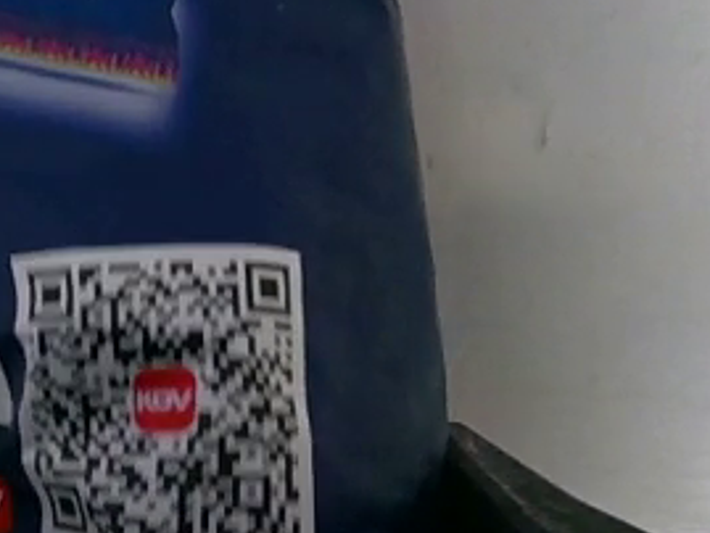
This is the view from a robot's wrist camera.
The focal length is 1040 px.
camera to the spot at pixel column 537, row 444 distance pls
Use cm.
17.8 cm
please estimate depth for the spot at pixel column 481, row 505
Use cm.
11.8 cm
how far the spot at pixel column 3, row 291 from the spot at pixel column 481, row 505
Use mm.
58 mm
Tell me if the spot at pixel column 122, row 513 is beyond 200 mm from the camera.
No
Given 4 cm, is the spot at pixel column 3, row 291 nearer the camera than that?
No
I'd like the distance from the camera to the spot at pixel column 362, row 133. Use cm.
11.8 cm
